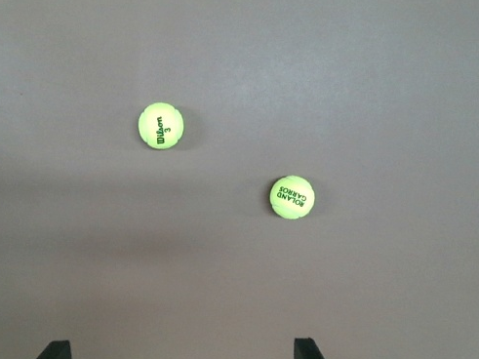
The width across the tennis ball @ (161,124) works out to 7 cm.
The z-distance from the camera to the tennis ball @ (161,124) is 55 cm.
